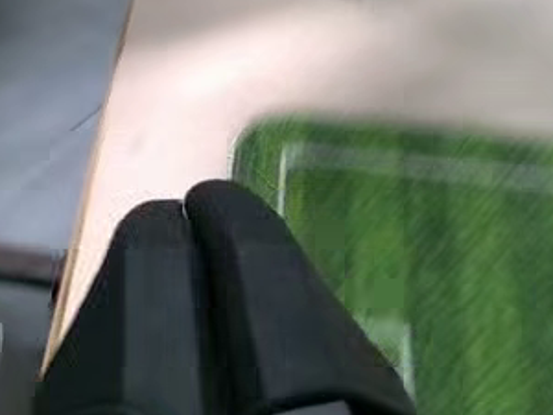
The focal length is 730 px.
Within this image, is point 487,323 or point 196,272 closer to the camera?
point 196,272

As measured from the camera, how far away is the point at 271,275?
0.233 ft

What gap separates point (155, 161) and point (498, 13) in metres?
0.12

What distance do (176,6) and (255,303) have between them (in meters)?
0.17

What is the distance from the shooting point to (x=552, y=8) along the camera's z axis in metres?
0.23

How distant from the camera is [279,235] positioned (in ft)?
0.26

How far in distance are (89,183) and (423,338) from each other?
0.09 m

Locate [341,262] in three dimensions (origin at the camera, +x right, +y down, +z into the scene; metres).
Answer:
(0.015, 0.013, 0.181)

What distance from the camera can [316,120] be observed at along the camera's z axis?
0.20 meters

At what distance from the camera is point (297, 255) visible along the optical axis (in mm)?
76

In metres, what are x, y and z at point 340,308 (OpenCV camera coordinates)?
(0.006, 0.009, 0.071)

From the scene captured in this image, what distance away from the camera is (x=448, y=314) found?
0.582 ft

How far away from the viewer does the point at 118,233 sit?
79 millimetres

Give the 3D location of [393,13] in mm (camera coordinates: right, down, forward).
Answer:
(35, -59, 228)

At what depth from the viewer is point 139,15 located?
222mm

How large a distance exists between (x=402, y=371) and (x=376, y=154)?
58 mm

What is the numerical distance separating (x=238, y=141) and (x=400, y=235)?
4.8cm

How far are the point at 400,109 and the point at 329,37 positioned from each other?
0.03 metres

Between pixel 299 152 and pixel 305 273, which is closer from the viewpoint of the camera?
pixel 305 273

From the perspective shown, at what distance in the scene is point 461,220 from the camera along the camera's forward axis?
0.623 feet
